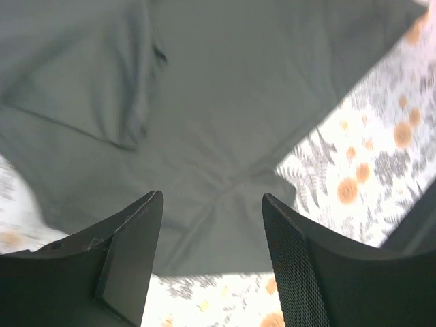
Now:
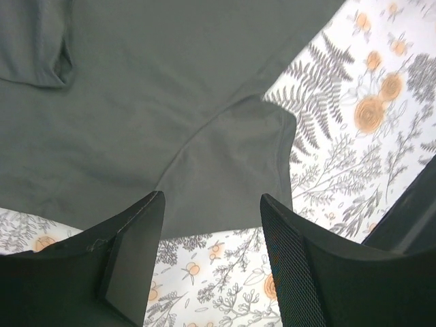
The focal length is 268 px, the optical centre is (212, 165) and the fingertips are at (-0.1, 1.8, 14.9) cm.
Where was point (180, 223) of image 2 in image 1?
[201, 264]
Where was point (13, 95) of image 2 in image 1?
[98, 149]
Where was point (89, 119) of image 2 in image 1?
[148, 173]
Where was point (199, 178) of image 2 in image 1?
[221, 228]
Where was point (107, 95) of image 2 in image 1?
[164, 157]
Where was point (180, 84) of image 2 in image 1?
[216, 155]
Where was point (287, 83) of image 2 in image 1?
[290, 163]
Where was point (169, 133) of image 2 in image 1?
[204, 191]
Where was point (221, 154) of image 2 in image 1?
[240, 211]
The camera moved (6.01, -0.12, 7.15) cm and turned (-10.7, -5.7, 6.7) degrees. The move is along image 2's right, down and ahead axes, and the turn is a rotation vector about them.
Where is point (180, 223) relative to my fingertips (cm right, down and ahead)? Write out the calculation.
Same point in image 1: (201, 264)
Lens distortion: small
With the camera's turn undone = (201, 264) rotated by (10.7, 5.7, -6.7) degrees = (236, 210)
Shift in x = 236 - 180 = 56 px
Pixels from centre = 236 - 212 = 24 px
Depth = (focal length * move right - pixels from centre * move ahead) / shift = (268 * 6.01 - 24 * 7.15) / 56 = (1610.68 - 171.6) / 56 = 1439.08 / 56 = 25.7 cm
Right of the camera = (x - centre x) * depth / focal length = (180 - 212) * 25.7 / 268 = -3.1 cm
Down from the camera = (y - centre y) * depth / focal length = (223 - 165) * 25.7 / 268 = 5.6 cm
Offset = (right, down, depth) - fingertips = (-3.1, 5.6, 25.7) - (-0.1, 1.8, 14.9) = (-3.0, 3.8, 10.8) cm
Between the fingers? no
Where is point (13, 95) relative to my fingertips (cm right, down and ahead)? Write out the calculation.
Same point in image 1: (98, 149)
Lens distortion: small
With the camera's turn undone = (98, 149) rotated by (10.7, 5.7, -6.7) degrees = (122, 111)
Shift in x = 122 - 13 = 109 px
Pixels from centre = 122 - 212 = -90 px
Depth = (focal length * move right - pixels from centre * move ahead) / shift = (268 * 6.01 - (-90) * 7.15) / 109 = (1610.68 - (-643.5)) / 109 = 2254.18 / 109 = 20.7 cm
Right of the camera: about -15.7 cm
Down from the camera: about -5.5 cm
Offset = (right, down, depth) - fingertips = (-15.7, -5.5, 20.7) - (-0.1, 1.8, 14.9) = (-15.6, -7.3, 5.8) cm
Between the fingers? no
